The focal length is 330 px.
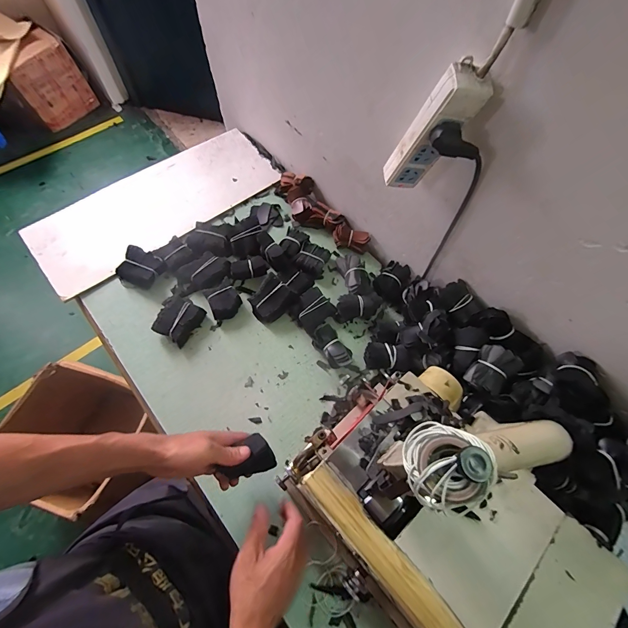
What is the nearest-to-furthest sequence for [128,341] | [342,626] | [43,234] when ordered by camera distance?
[342,626]
[128,341]
[43,234]

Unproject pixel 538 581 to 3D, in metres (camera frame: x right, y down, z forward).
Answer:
(0.257, 0.306, 0.378)

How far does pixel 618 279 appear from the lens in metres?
0.393

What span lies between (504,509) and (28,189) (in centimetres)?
245.6

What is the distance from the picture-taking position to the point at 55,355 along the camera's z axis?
1.418 m

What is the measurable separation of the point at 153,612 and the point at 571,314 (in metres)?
0.626

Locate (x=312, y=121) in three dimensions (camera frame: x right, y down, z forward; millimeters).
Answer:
(-2, -389, 667)

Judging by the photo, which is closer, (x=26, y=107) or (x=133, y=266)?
(x=133, y=266)

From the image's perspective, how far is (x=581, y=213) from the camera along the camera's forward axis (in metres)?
0.387

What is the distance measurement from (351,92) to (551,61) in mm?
318

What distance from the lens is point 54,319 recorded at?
4.844 ft

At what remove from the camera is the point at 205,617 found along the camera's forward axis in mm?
384

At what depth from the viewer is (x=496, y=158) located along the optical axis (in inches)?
16.61

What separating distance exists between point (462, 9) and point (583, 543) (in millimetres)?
631

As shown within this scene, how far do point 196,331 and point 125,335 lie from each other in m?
0.133

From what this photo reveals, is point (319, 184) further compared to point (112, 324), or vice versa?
point (319, 184)

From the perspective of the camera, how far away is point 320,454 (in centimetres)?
44.1

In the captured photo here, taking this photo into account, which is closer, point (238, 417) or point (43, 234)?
point (238, 417)

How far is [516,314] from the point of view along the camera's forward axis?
1.761ft

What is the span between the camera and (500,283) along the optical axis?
0.525 m

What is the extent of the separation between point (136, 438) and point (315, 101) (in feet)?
2.095

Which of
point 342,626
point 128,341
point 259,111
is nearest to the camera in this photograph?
point 342,626

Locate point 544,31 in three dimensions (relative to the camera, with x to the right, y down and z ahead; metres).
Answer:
(0.222, -0.272, 0.318)
